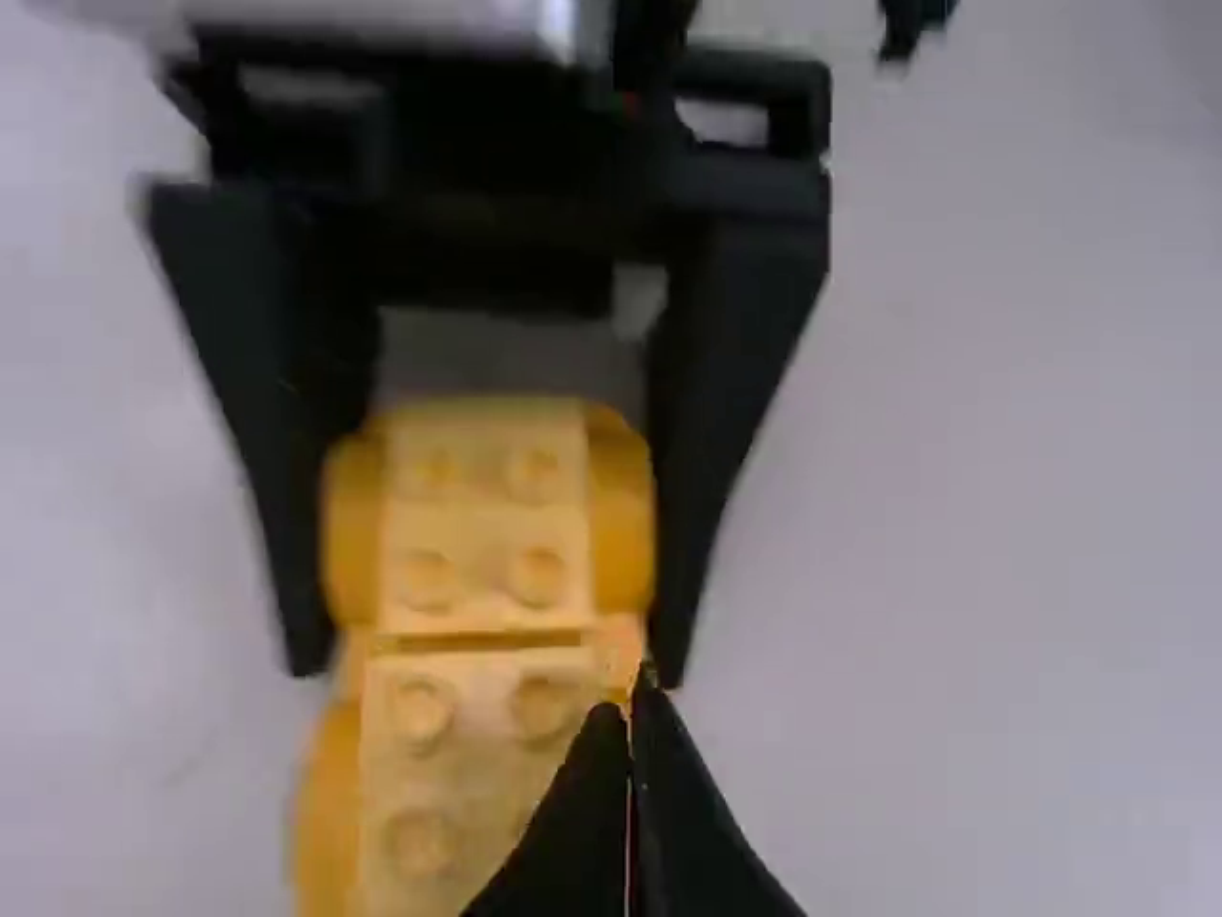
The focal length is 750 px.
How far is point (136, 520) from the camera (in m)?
0.157
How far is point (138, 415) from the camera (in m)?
0.167
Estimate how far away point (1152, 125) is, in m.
0.230
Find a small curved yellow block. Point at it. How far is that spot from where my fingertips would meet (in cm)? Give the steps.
Where the fingertips would meet: pixel (631, 736), depth ≈ 9.5 cm
Small curved yellow block: pixel (489, 520), depth ≈ 11.8 cm
Ahead = object depth − fingertip depth = 11.8 − 9.5 = 2.3 cm
Right of the fingertips ≈ -2.2 cm
Down from the fingertips ≈ -2.6 cm
Straight-line distance = √(ahead² + right² + down²) = √(2.3² + (-2.2)² + (-2.6)²) = 4.1 cm
